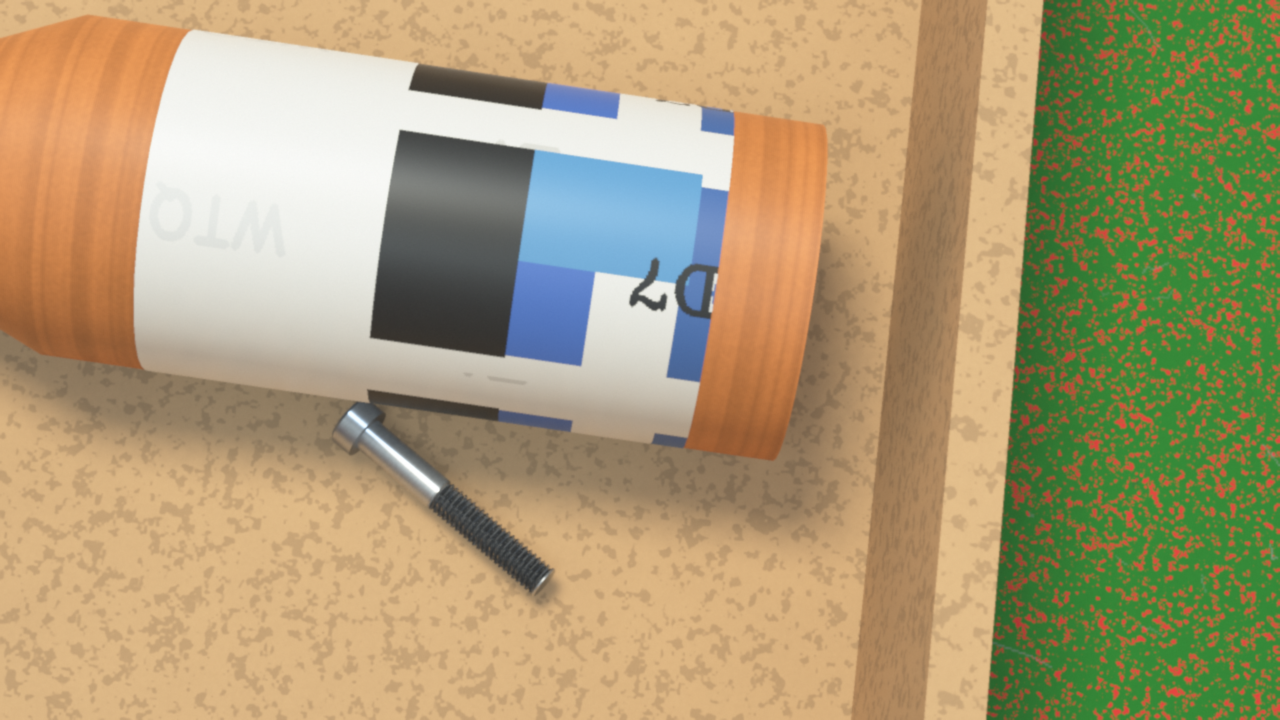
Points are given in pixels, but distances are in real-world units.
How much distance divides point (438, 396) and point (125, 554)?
6.3 cm

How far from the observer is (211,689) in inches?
16.03

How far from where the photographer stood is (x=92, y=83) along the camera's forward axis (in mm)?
381

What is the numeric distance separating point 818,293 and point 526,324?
0.248ft

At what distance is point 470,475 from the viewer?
42.3cm

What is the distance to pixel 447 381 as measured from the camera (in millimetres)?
390

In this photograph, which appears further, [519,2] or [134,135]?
[519,2]

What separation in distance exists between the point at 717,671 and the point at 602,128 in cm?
9.4

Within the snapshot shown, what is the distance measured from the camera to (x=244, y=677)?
0.408 m

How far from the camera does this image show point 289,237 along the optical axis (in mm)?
378

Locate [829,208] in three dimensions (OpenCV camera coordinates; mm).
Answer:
(34, -27, 445)

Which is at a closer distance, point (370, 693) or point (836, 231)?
point (370, 693)

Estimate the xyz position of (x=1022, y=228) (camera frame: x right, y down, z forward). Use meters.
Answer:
(0.057, -0.019, 0.367)

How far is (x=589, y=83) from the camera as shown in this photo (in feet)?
1.473

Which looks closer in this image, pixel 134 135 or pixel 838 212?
pixel 134 135

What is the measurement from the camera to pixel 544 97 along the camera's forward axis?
393 mm

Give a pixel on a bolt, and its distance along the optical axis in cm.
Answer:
[438,493], 41.4 cm

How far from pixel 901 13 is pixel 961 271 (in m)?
0.106
